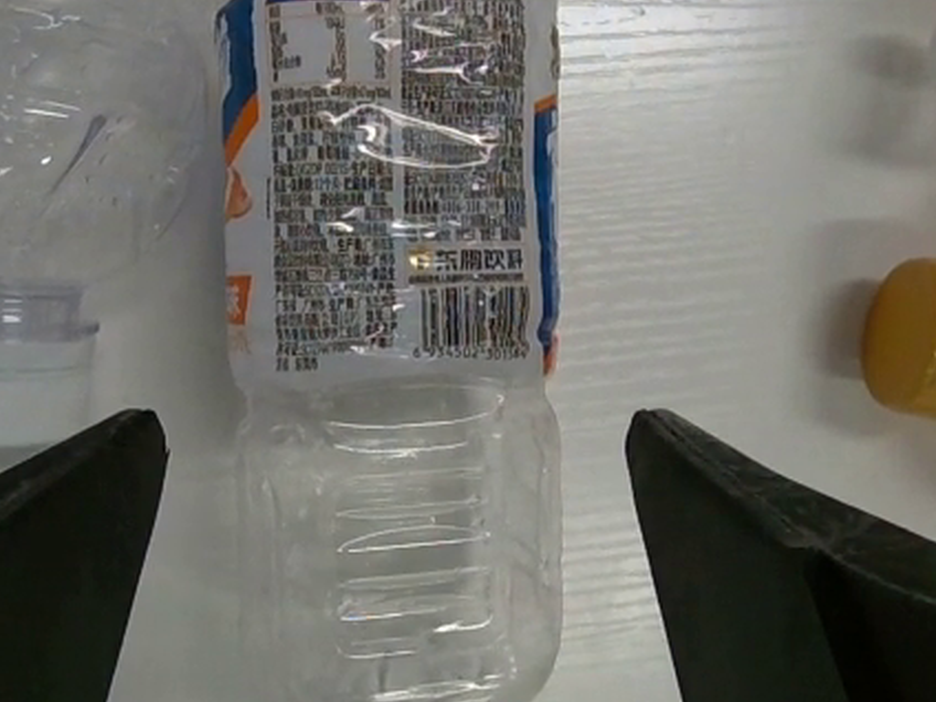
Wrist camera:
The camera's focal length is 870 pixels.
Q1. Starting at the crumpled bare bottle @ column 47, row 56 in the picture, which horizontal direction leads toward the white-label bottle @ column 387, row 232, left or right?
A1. right

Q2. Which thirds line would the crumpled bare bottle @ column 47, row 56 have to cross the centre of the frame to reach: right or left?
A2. right

